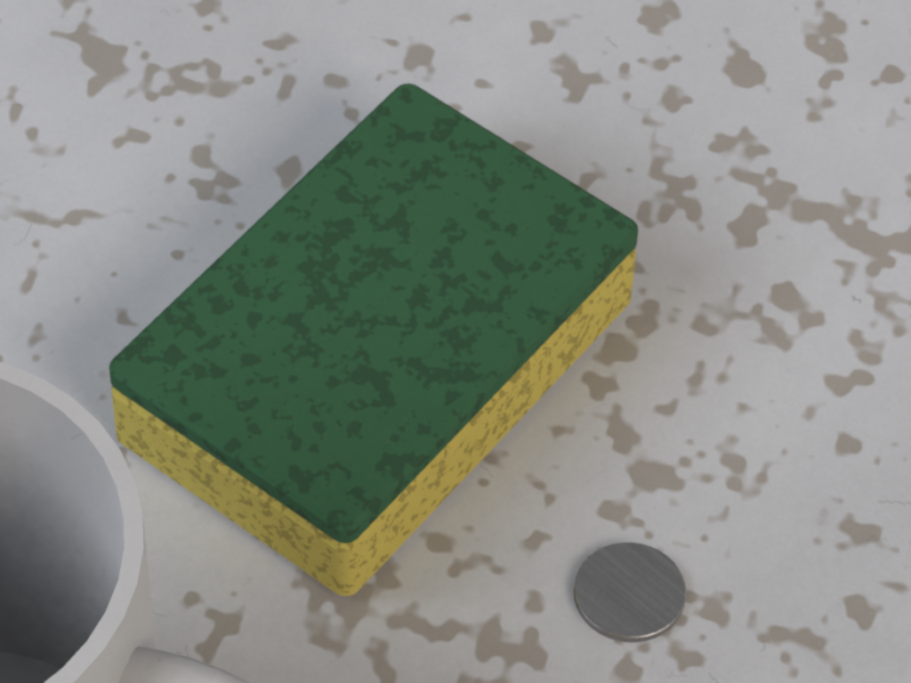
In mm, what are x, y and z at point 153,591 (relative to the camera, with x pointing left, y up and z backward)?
(56, -46, -628)

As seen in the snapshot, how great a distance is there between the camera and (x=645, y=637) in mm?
623

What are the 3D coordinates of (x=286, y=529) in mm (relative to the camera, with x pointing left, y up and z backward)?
(31, -35, -622)

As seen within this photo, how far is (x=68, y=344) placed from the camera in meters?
0.660

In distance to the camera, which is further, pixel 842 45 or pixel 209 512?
pixel 842 45

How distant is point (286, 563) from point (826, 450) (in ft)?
0.348

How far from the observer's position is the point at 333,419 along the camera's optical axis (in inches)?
24.45

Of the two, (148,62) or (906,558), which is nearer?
(906,558)

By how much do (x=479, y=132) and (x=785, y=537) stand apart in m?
0.099

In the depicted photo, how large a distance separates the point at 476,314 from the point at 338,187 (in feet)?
0.131

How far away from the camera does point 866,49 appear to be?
2.325 feet

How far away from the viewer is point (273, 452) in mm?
617

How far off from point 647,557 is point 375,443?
0.186 ft

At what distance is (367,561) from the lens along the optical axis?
623mm

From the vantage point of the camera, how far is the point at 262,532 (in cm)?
63.0

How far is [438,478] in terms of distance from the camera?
63.0 cm
